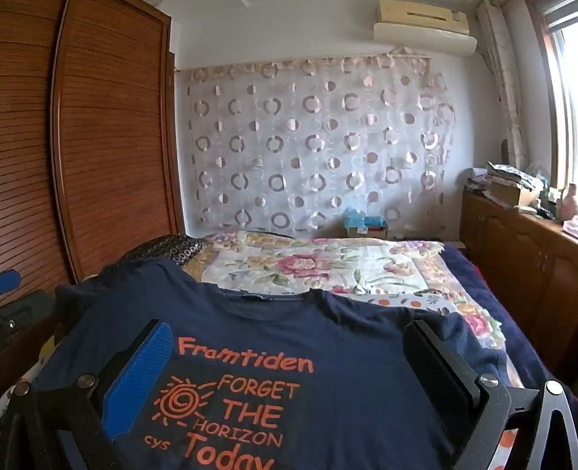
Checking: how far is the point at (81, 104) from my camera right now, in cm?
71.9 cm.
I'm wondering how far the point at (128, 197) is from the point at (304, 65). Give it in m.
1.638 m.
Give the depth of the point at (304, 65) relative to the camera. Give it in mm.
1873 mm.
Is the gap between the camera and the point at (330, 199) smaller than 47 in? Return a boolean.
False
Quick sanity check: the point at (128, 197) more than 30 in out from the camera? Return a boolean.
True
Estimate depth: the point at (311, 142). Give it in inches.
80.7 in.
